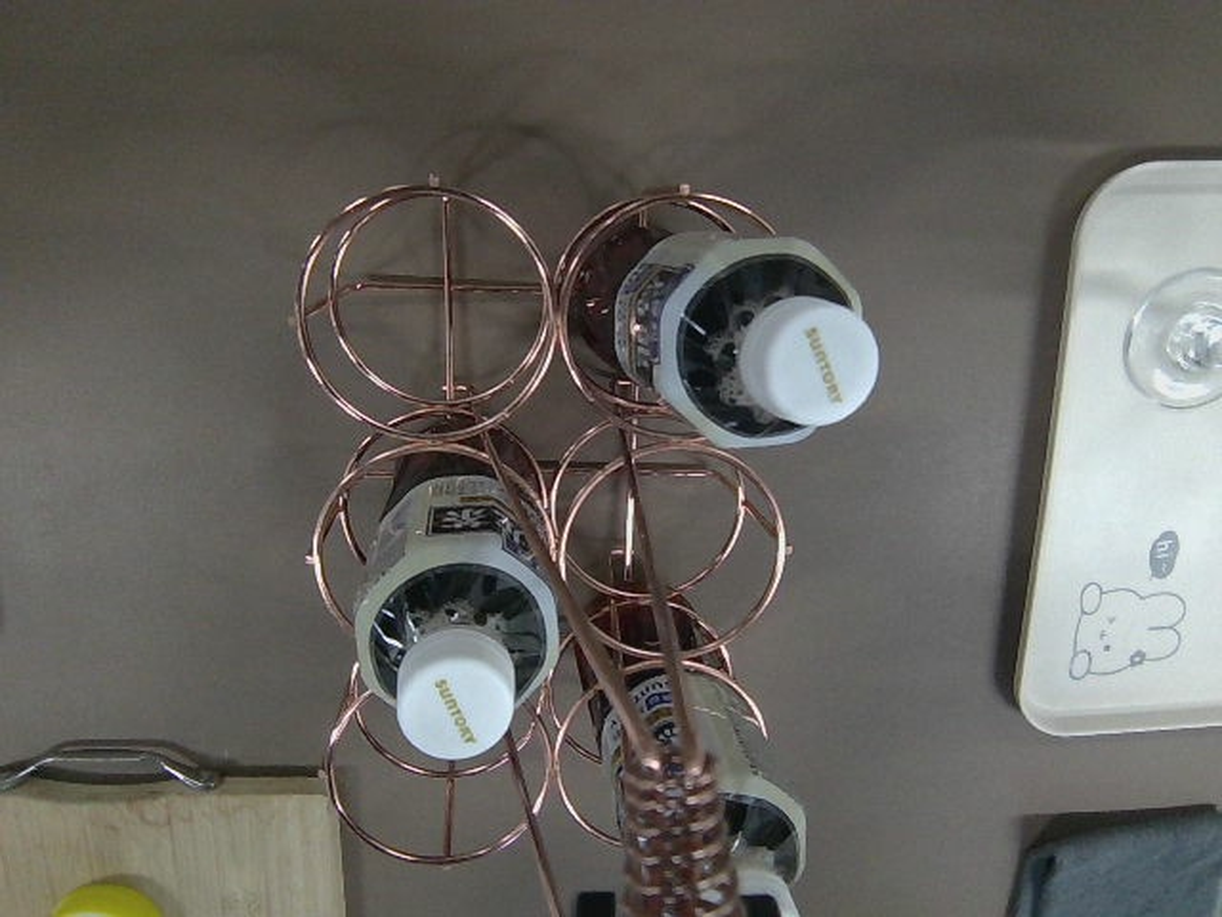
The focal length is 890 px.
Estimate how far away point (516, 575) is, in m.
0.269
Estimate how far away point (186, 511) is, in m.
0.430
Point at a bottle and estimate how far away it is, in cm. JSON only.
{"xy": [455, 602], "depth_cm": 26.1}
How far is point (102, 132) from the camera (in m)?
0.375
